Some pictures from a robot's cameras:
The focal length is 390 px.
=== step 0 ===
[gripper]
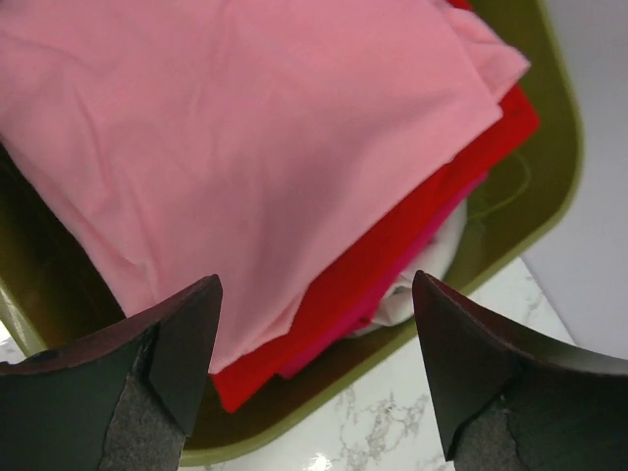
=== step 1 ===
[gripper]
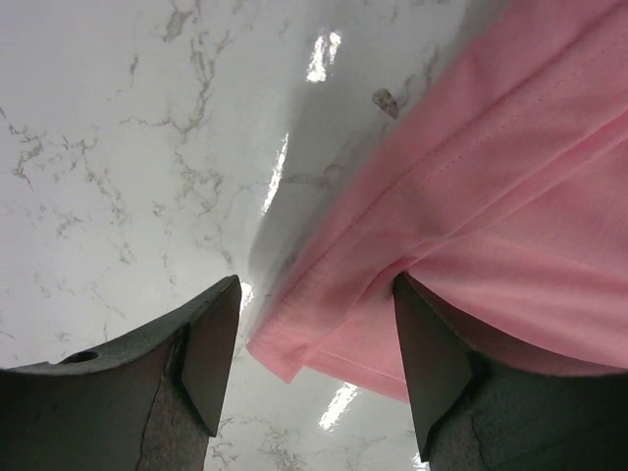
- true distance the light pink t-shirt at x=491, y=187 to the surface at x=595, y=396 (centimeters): 9
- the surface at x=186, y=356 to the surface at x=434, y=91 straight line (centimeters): 10
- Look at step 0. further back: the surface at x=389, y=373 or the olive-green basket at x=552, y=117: surface at x=389, y=373
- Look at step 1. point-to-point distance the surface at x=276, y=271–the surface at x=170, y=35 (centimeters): 9
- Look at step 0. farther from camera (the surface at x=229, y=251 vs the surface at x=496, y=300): surface at x=496, y=300
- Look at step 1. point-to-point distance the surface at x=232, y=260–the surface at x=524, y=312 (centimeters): 12
